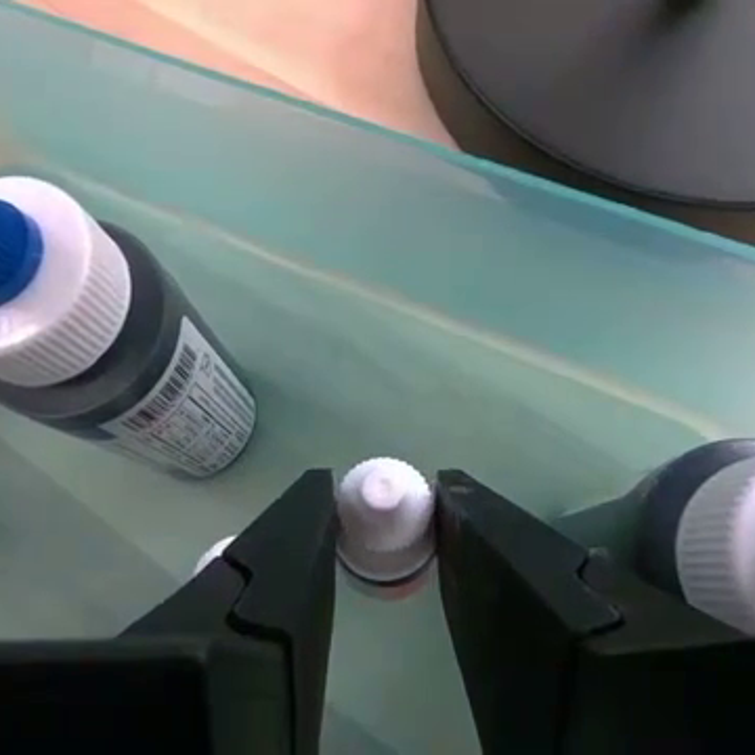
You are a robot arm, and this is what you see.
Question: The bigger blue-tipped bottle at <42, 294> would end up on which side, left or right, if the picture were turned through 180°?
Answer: right

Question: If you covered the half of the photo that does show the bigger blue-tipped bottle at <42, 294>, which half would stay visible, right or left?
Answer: right

